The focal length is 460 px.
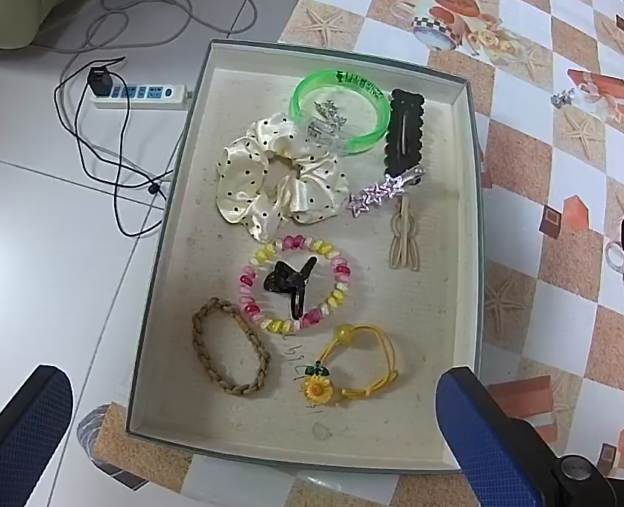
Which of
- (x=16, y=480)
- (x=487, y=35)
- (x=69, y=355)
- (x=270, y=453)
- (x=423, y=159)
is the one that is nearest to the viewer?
(x=16, y=480)

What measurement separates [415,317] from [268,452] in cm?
13.4

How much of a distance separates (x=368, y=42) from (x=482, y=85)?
4.39 inches

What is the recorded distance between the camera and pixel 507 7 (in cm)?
42.1

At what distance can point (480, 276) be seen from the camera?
0.294 meters

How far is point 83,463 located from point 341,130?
785mm

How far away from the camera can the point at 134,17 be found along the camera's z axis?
1041 mm

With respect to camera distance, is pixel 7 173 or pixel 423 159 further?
pixel 7 173

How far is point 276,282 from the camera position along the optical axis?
29.2 centimetres

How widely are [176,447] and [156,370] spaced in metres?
0.058

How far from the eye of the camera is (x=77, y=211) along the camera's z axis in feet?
2.900

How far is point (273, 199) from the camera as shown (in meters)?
0.300

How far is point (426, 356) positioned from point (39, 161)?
0.963 m

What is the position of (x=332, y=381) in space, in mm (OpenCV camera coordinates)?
(14, 83, 292)

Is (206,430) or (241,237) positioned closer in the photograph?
(206,430)

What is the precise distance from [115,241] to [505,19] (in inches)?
31.45

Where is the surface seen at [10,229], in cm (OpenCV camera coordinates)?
(-65.9, -5.0, 85.6)

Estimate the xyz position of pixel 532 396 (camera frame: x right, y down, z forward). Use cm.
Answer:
(16.9, 10.7, 30.9)

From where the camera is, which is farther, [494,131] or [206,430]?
[494,131]

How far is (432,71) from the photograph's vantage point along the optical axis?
1.114 ft

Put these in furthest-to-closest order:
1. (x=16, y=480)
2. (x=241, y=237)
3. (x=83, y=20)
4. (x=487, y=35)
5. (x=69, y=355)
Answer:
(x=83, y=20)
(x=69, y=355)
(x=487, y=35)
(x=241, y=237)
(x=16, y=480)

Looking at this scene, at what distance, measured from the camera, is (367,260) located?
31.8cm

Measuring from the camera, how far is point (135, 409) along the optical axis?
25.0 cm
